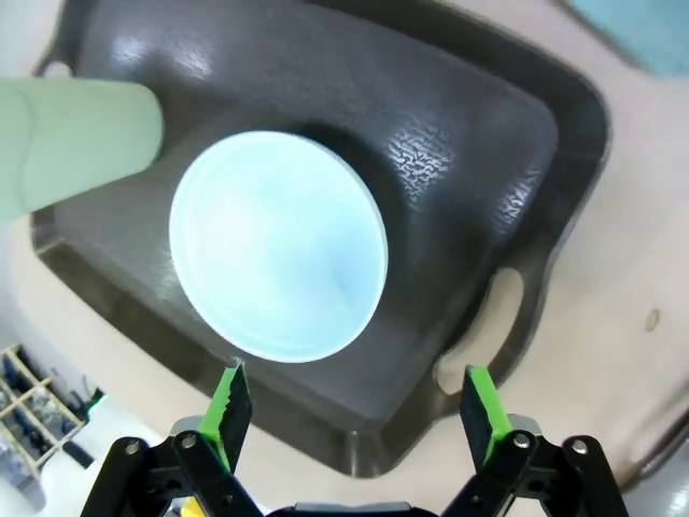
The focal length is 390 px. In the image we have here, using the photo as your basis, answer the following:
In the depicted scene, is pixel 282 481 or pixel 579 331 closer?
pixel 579 331

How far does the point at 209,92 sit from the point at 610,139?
0.23 m

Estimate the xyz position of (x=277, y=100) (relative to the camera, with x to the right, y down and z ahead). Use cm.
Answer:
(-3.4, -9.8, 21.0)

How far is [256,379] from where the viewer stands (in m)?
0.29

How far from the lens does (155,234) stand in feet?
0.95

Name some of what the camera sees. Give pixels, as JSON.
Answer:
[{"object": "bowl", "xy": [278, 247]}]

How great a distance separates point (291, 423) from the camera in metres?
0.28

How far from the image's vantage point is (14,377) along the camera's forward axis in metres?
2.39

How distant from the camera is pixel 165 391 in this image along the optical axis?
13.86 inches

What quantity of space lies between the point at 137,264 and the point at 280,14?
0.23 m

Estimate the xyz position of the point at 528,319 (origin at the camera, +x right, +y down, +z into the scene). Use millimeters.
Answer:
(102, 26, 192)

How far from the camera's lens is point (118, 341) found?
13.97 inches

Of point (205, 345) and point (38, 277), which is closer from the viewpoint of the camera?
point (205, 345)

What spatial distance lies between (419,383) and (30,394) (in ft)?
10.74

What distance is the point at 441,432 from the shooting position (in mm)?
248

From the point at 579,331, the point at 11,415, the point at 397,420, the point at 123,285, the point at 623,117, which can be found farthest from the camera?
the point at 11,415

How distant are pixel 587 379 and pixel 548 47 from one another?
0.18 meters

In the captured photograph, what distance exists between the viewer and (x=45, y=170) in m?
0.16
